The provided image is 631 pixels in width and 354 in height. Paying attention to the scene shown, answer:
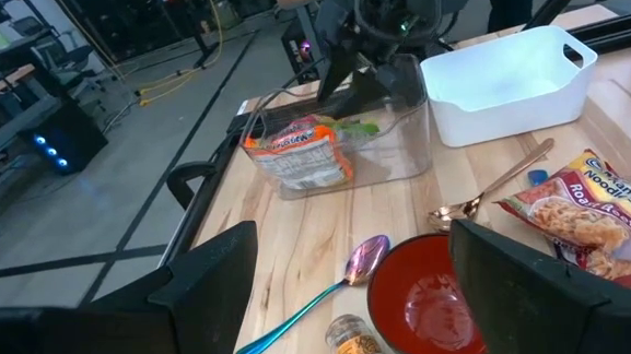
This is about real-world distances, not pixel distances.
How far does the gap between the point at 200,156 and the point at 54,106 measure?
1699 millimetres

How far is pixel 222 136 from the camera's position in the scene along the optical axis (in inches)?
112.06

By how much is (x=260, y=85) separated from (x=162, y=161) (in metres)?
1.136

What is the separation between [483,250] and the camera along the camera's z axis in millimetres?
86

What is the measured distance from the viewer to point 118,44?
496.1 centimetres

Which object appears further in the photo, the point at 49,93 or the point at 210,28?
the point at 210,28

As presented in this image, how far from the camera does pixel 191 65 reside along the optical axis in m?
4.628

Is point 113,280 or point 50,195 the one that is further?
point 50,195

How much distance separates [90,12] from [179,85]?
174.3 cm

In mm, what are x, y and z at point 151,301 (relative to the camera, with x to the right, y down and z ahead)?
(-28, 21, 60)

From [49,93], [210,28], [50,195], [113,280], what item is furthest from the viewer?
[210,28]

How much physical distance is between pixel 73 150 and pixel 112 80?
2085 mm

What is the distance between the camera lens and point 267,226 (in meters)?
0.505

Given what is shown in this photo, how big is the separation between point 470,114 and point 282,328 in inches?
13.49

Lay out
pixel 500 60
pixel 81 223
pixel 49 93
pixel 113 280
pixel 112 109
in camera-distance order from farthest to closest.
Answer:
pixel 112 109 > pixel 49 93 > pixel 81 223 > pixel 113 280 > pixel 500 60

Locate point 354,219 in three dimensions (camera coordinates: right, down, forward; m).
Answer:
(0.051, 0.054, 0.458)

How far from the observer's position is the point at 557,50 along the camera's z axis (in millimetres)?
479

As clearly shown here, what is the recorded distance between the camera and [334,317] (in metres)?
0.363

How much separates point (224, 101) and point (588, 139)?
129.28 inches

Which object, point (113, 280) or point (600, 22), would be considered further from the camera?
point (113, 280)

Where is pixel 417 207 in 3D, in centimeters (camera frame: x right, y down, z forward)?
(12.7, 3.7, 43.6)

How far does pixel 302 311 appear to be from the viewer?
0.375 meters

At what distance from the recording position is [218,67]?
4.300 metres
